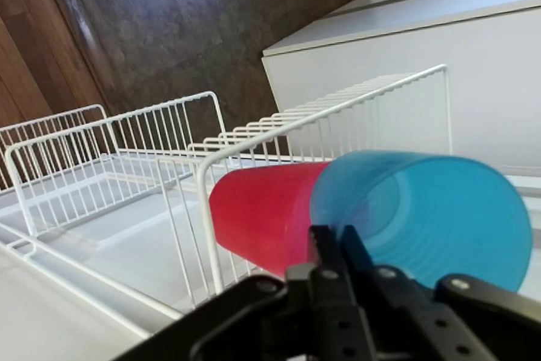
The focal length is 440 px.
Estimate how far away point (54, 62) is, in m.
0.964
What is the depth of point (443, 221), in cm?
19.1
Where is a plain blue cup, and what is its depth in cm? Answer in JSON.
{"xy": [434, 209], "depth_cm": 19.3}
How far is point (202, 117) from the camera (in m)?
1.245
